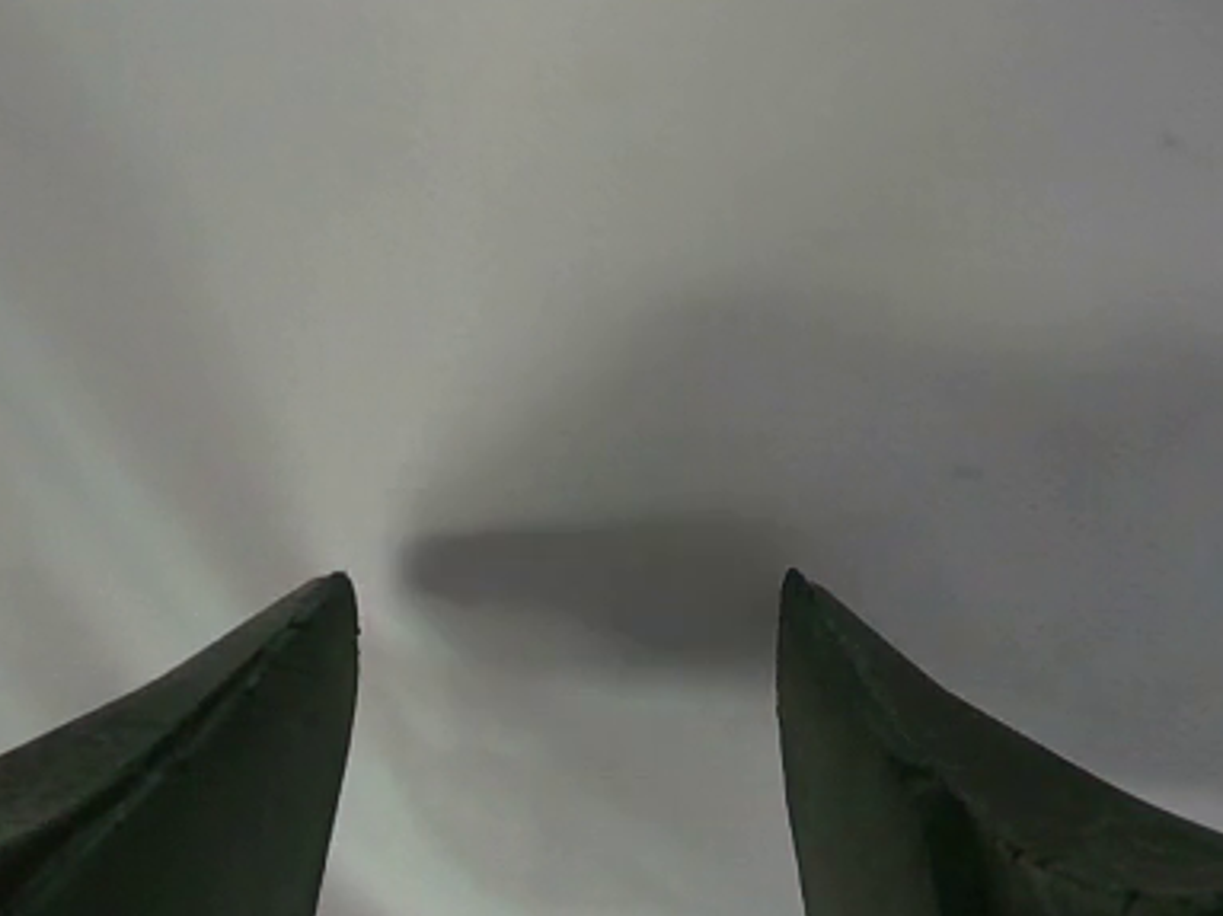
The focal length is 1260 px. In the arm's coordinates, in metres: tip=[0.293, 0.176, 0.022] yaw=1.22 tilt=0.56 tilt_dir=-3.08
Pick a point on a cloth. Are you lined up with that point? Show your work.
Cloth: at (576, 167)
Spot straight below the gripper: (588, 570)
Offset right in the picture ≈ -0.001 m
Offset up in the picture ≈ 0.051 m
Picture right, in the arm's axes = (cos(yaw), sin(yaw)) = (cos(1.22), sin(1.22)) = (0.344, 0.939)
Picture up, in the arm's axes = (-sin(yaw), cos(yaw)) = (-0.939, 0.344)
Move = offset right * picture right + offset up * picture up = -0.001 * (0.344, 0.939) + 0.051 * (-0.939, 0.344) = (-0.048, 0.017) m
Goal = tip + move = (0.293, 0.176) + (-0.048, 0.017) = (0.245, 0.193) m
Length of the move = sqrt((-0.048)^2 + 0.017^2) = 0.051 m
Lined up (within 0.02 m)? 0.051 >= 0.02, so no
